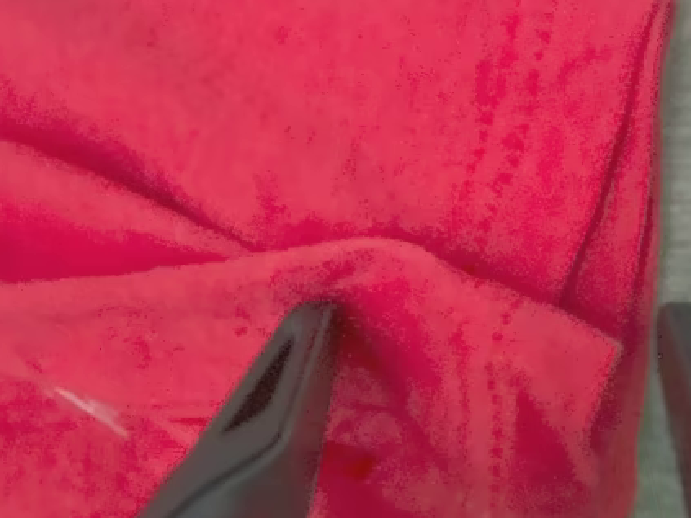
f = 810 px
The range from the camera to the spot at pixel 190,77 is 12.7 cm.
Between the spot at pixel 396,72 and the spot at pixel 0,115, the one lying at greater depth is the spot at pixel 0,115.
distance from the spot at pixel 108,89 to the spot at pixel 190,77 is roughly 1.3 cm
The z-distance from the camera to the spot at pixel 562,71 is 10.4 cm.
